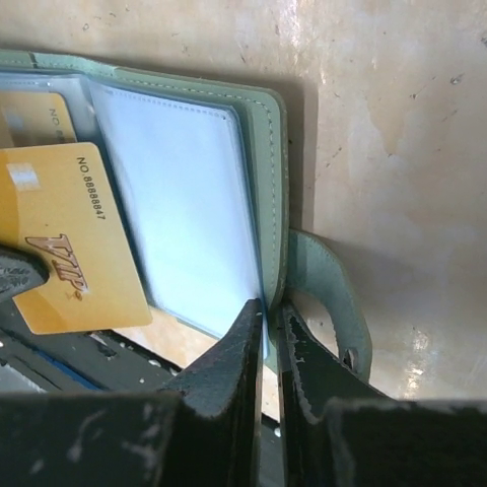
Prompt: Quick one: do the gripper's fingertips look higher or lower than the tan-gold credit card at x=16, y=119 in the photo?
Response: Lower

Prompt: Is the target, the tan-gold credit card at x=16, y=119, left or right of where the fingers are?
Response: Left

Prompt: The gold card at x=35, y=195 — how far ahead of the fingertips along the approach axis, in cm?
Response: 3.4cm

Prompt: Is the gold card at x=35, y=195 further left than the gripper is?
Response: Yes

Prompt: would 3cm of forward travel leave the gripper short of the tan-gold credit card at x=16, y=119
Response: Yes

